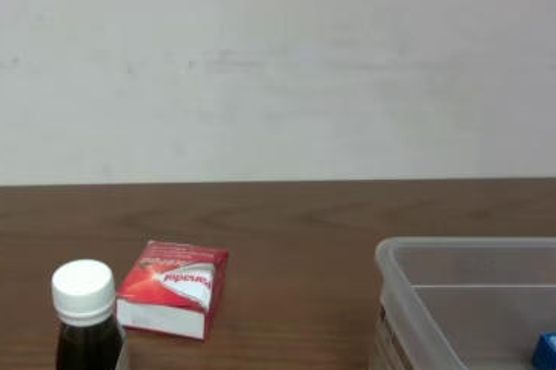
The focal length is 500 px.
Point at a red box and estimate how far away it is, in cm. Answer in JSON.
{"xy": [175, 280], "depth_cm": 37.5}
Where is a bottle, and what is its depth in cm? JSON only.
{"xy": [94, 353], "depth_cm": 24.9}
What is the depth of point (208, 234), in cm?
51.1
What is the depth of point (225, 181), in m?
0.621
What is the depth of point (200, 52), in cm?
54.0
